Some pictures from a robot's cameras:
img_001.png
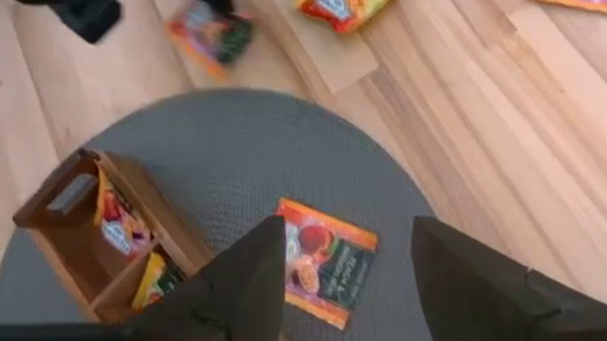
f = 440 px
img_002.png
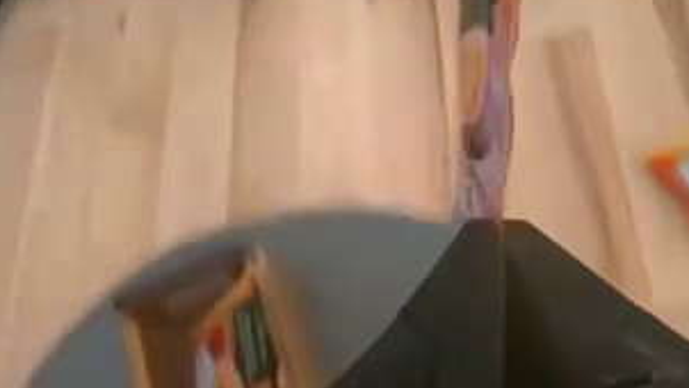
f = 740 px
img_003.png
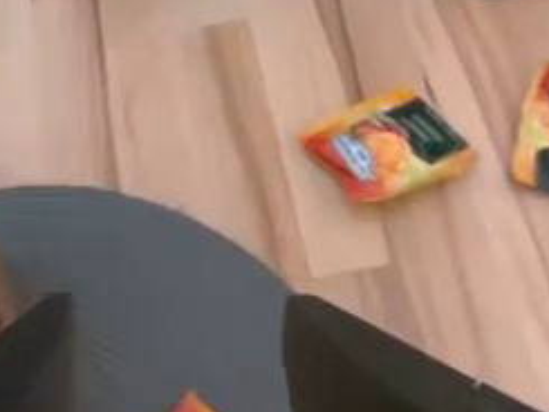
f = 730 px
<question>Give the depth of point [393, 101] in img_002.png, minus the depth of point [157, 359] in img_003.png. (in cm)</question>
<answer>9.1</answer>
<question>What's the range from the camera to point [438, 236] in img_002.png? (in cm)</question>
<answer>40.8</answer>
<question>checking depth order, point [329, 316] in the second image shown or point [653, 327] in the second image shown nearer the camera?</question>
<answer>point [653, 327] in the second image shown</answer>
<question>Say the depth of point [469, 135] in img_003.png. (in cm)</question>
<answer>43.1</answer>
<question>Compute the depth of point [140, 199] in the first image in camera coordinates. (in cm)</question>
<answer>30.5</answer>
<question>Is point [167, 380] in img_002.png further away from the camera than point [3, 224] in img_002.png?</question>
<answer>nope</answer>
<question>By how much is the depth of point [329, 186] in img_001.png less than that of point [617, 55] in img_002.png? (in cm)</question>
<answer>10.4</answer>
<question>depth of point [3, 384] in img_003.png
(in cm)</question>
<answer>7.0</answer>
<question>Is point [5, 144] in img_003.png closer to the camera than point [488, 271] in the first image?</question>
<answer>nope</answer>
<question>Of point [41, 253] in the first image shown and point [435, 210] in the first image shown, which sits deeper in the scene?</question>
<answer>point [41, 253] in the first image shown</answer>
